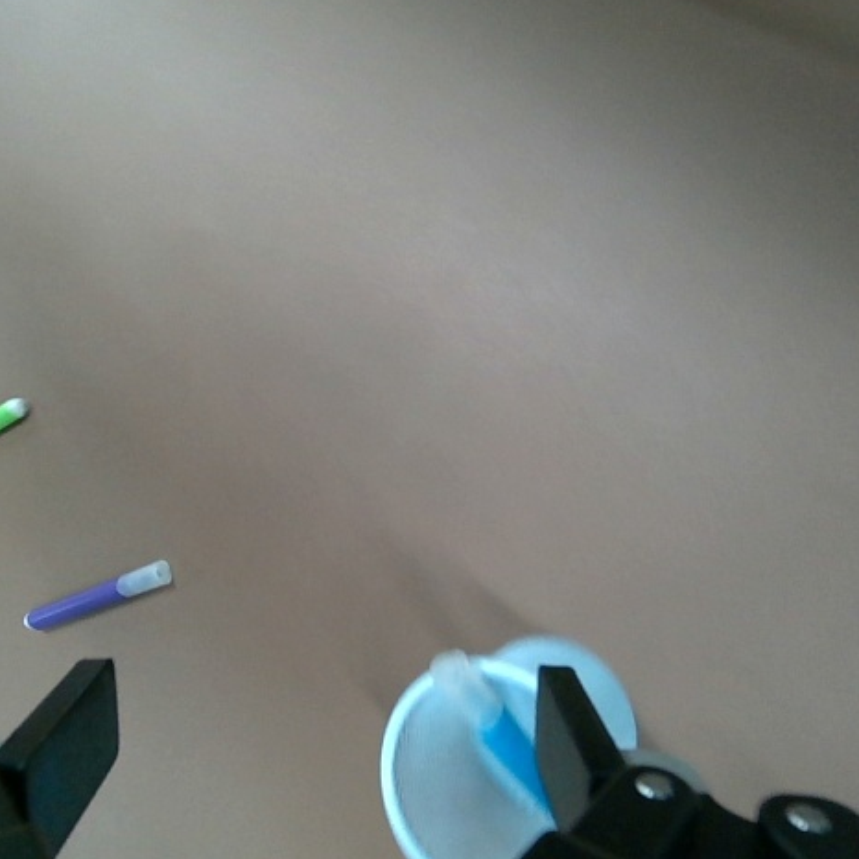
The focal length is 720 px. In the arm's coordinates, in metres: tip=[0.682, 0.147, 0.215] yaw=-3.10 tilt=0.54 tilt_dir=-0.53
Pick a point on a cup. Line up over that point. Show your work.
Cup: pixel (430, 788)
Spot straight below the gripper: (551, 601)
Error right in the image: about -0.041 m
Error up in the image: about -0.073 m
Image right, in the arm's axes = (cos(yaw), sin(yaw)) = (cos(-3.10), sin(-3.10)) = (-0.999, -0.042)
Image up, in the arm's axes = (-sin(yaw), cos(yaw)) = (0.042, -0.999)
Move = error right * image right + error up * image up = -0.041 * (-0.999, -0.042) + (-0.073) * (0.042, -0.999) = (0.038, 0.075) m
Goal = tip + move = (0.682, 0.147) + (0.038, 0.075) = (0.720, 0.222) m
Length of the move = sqrt(0.038^2 + 0.075^2) = 0.084 m
Lined up before the move (within 0.02 m)? 0.084 >= 0.02, so no
